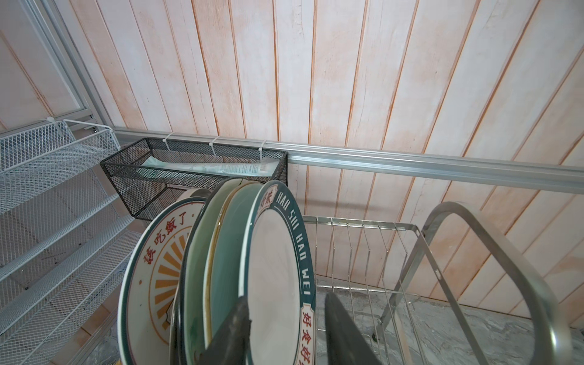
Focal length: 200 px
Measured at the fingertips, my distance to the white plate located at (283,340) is 15.0 cm.
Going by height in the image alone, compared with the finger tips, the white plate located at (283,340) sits lower.
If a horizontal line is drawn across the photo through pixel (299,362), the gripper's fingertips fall above it.
